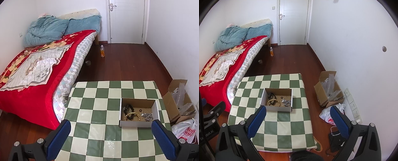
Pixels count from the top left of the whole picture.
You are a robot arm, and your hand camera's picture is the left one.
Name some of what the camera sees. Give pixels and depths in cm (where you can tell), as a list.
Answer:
- green-and-cream checked table [103, 144]: 36.4 cm
- wooden bead bracelet [134, 116]
- red blanket [35, 98]: 55.9 cm
- small dark ring [140, 110]
- closed door [126, 12]: 180.8 cm
- shallow white cardboard box [135, 124]: 37.7 cm

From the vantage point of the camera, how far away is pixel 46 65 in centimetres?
88.9

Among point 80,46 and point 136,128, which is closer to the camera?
point 136,128

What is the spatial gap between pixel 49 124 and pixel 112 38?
2.31 m

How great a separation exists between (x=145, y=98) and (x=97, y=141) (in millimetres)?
359

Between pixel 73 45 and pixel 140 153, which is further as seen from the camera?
pixel 73 45

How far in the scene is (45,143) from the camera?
0.06 meters

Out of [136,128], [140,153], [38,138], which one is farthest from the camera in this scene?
[38,138]

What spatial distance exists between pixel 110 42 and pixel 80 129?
2357 mm

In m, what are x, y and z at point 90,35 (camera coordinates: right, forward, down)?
(-0.165, 1.538, -0.774)

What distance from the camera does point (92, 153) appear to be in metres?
0.34

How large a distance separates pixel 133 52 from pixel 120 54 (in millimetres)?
308

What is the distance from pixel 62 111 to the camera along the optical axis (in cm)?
55.9

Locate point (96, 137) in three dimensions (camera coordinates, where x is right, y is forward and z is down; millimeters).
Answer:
(-21, 395, 257)

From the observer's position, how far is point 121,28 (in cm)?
211.3

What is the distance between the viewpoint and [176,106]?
678mm

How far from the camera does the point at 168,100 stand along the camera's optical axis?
802 millimetres

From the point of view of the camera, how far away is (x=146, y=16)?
1764 millimetres
